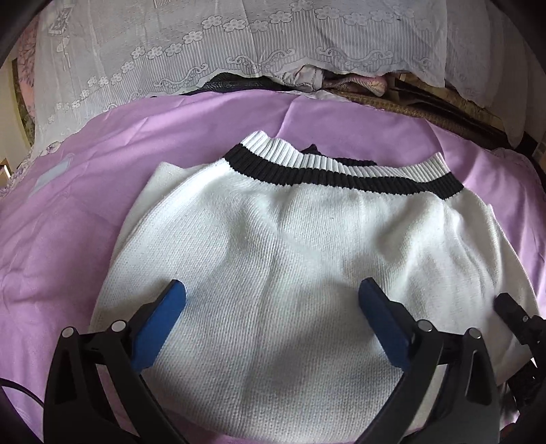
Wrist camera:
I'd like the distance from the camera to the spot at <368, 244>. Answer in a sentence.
I'd say 12.8 cm.
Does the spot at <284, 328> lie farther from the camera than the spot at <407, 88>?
no
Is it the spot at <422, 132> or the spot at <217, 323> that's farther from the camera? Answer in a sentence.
The spot at <422, 132> is more distant.
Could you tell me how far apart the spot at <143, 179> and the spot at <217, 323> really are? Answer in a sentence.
My estimate is 19.9 cm.
